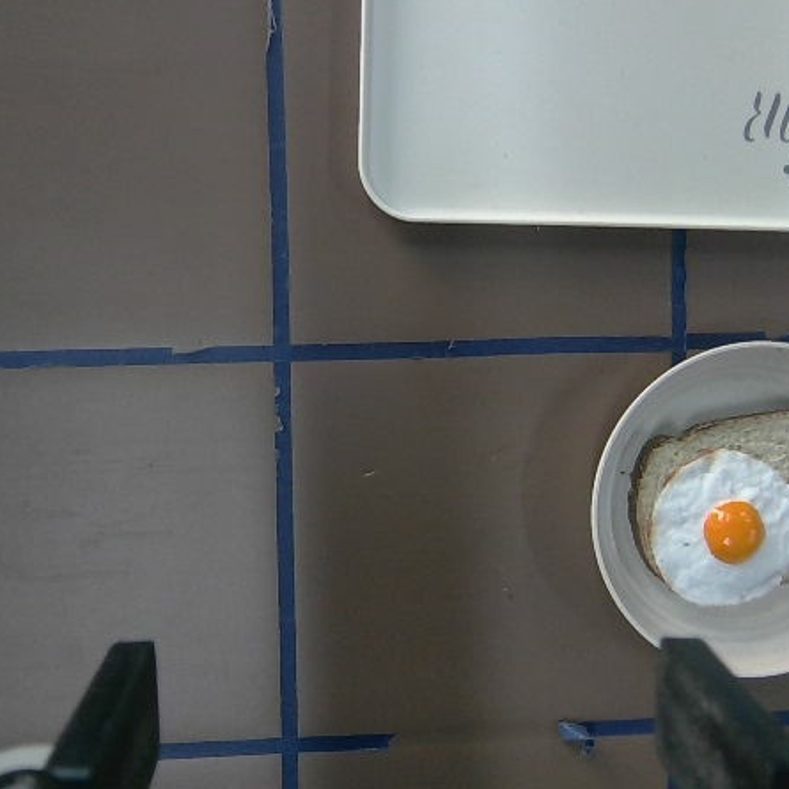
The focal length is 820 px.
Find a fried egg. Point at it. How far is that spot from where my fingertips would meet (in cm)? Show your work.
Where the fingertips would meet: at (400, 661), depth ≈ 16.0 cm
Fried egg: at (727, 523), depth ≈ 47.0 cm
Ahead = object depth - fingertip depth = 47.0 - 16.0 = 31.0 cm
Right of the fingertips ≈ 21.1 cm
Down from the fingertips ≈ 3.2 cm
Distance = sqrt(ahead^2 + right^2 + down^2) = sqrt(31.0^2 + 21.1^2 + 3.2^2) = 37.6 cm
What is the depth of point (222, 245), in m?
0.479
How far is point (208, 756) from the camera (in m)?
0.494
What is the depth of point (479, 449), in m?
0.493
